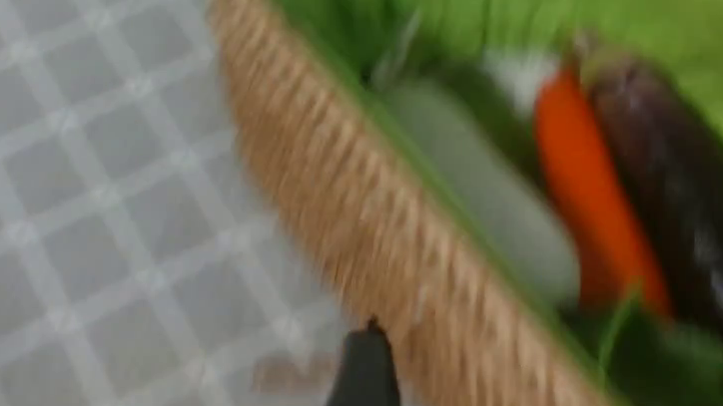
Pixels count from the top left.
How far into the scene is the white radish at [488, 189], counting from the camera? Roughly 36.0 cm
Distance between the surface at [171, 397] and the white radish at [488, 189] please Roughly 15.5 cm
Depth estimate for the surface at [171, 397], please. Roughly 37.1 cm
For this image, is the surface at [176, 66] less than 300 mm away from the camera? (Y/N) N
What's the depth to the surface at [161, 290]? Roughly 39.1 cm
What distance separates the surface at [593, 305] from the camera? Roughly 34.4 cm
